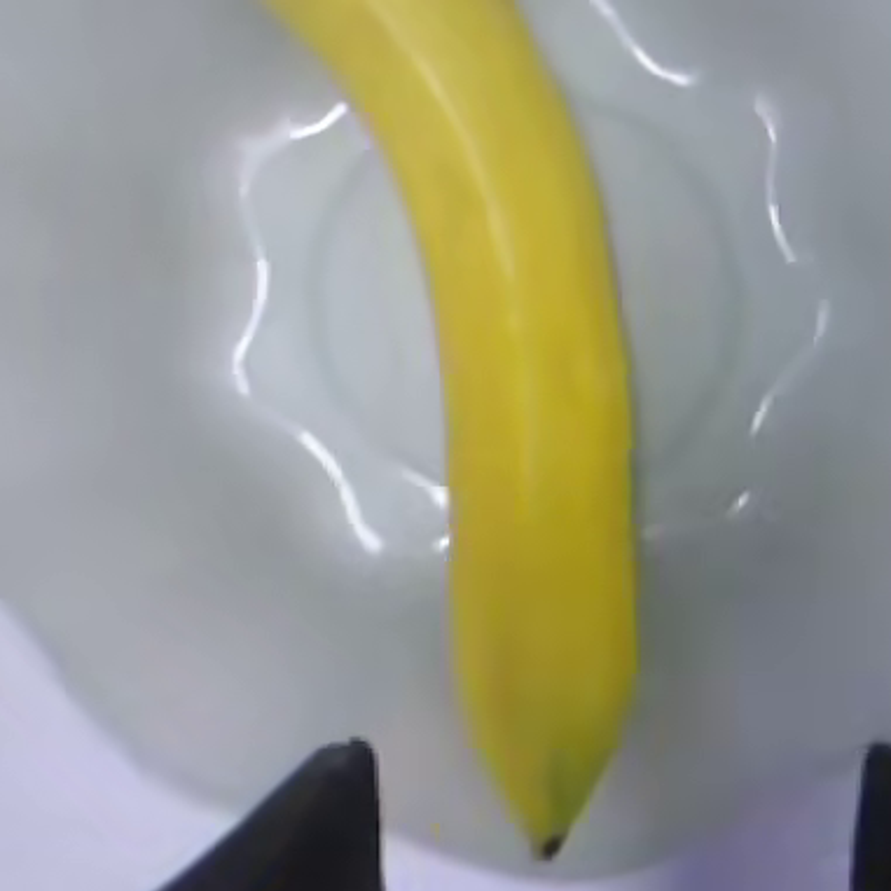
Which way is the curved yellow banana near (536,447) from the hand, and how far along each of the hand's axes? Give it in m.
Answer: Approximately 0.013m to the left, 0.011m up and 0.094m forward.
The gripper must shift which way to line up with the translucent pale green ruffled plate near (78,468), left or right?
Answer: For the translucent pale green ruffled plate near (78,468), it's left.
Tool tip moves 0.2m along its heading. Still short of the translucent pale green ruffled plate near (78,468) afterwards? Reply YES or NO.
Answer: NO
